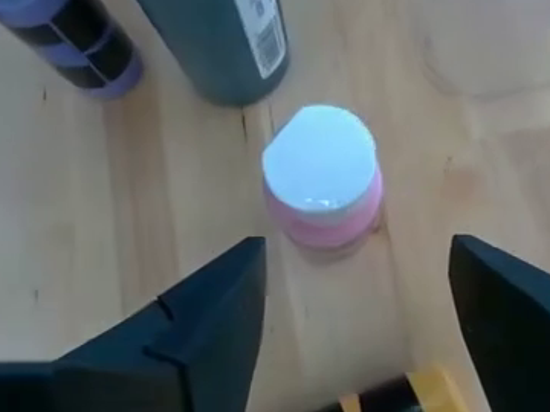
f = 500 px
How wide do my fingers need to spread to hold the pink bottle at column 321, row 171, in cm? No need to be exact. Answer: around 3 centimetres
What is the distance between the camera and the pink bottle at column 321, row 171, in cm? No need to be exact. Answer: around 11 centimetres
